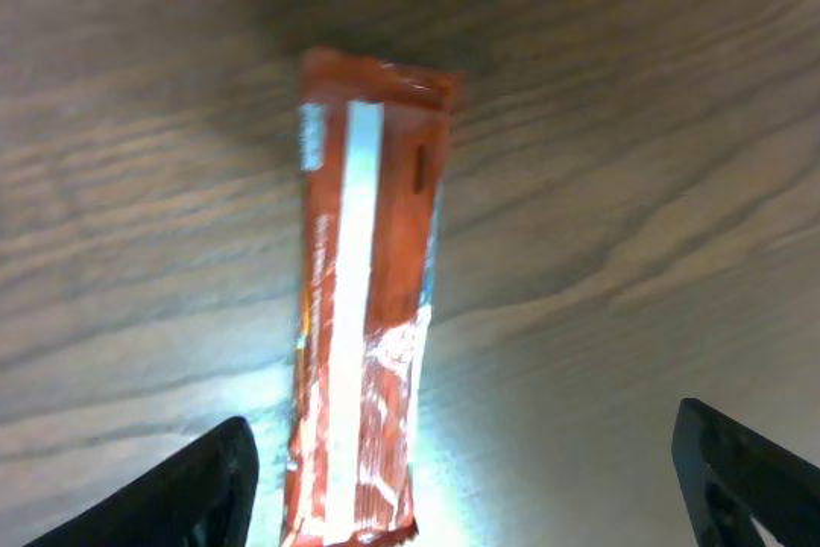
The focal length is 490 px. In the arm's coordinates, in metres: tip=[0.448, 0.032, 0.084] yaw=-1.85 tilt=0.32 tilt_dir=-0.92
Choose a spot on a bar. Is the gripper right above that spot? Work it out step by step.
Bar: pixel (360, 304)
Where the gripper would land: (414, 345)
Offset right in the image ≈ -0.017 m
Offset up in the image ≈ 0.015 m
Image right, in the arm's axes = (cos(yaw), sin(yaw)) = (cos(-1.85), sin(-1.85)) = (-0.276, -0.961)
Image up, in the arm's axes = (-sin(yaw), cos(yaw)) = (0.961, -0.276)
Move = offset right * image right + offset up * image up = -0.017 * (-0.276, -0.961) + 0.015 * (0.961, -0.276) = (0.019, 0.012) m
Target = tip + move = (0.448, 0.032) + (0.019, 0.012) = (0.467, 0.044) m
Length of the move = sqrt(0.019^2 + 0.012^2) = 0.022 m
Lined up (within 0.02 m)? 0.022 >= 0.02, so no
